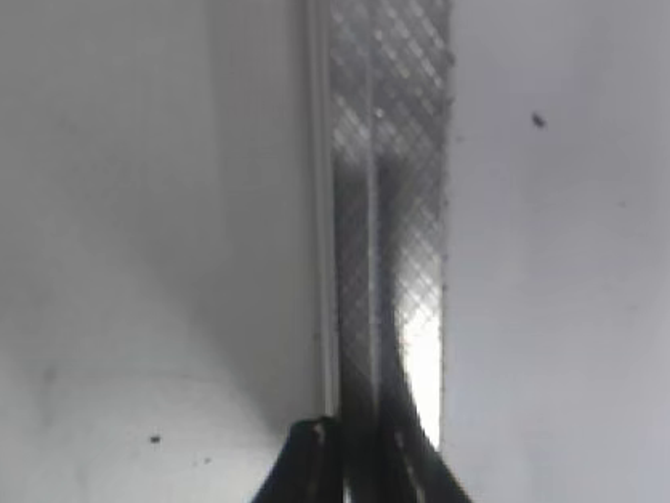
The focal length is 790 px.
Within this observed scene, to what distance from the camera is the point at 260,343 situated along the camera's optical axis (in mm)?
118

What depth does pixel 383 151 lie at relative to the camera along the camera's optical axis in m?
0.107

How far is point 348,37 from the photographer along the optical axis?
10.2cm

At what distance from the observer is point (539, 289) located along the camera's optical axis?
0.120 meters

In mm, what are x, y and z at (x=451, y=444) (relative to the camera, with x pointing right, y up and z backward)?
(19, -31, -126)

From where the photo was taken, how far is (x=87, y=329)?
0.113 m

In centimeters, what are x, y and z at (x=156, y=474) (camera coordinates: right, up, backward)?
(-2.8, -3.5, -12.3)

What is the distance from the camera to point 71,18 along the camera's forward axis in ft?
0.325

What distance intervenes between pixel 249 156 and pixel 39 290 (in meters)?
0.035

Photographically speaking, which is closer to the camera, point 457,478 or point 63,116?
point 63,116

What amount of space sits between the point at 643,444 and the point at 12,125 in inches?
4.31

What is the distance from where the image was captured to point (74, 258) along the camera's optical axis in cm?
10.9

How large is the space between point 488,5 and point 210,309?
0.057 meters

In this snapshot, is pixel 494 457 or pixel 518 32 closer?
pixel 518 32

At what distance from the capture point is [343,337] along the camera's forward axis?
0.114m

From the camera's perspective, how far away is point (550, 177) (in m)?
0.114

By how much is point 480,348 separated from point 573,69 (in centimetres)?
4.3

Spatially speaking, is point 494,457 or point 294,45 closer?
point 294,45

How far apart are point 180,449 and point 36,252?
1.48 inches

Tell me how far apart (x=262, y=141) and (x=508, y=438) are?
62mm

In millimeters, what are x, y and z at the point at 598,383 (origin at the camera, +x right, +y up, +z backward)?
(42, -21, -127)
